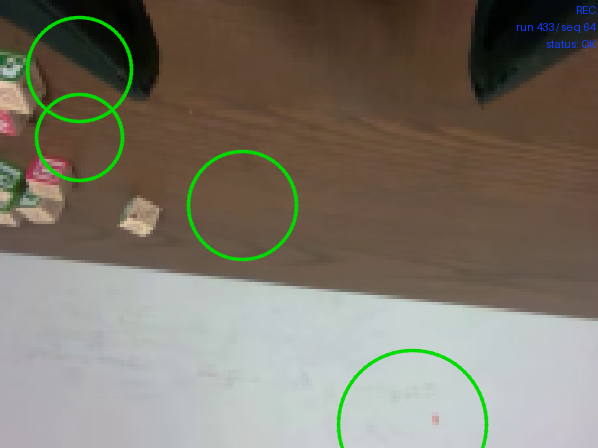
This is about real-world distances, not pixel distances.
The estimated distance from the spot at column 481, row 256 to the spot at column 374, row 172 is 8 in.
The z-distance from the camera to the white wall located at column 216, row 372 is 22 in.
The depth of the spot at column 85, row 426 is 20 in.
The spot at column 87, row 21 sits 3 in from the camera.
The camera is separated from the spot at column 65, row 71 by 12 in.
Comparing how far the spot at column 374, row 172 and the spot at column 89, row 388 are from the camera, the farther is the spot at column 89, row 388.
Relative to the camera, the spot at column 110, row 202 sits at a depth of 19 in.
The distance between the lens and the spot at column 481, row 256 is 19 in.
